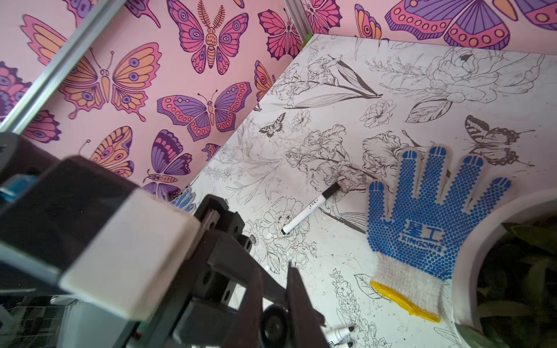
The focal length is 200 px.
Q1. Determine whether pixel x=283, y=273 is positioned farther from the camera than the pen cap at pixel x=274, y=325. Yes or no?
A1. Yes

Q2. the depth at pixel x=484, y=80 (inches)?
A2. 12.1 inches

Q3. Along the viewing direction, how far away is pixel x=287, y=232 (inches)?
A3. 14.6 inches

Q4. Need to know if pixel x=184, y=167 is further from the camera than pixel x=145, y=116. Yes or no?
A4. Yes

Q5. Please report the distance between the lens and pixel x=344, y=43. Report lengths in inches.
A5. 20.8 inches

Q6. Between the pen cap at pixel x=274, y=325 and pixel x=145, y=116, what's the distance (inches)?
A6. 25.4 inches

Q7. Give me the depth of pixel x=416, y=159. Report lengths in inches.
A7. 12.2 inches

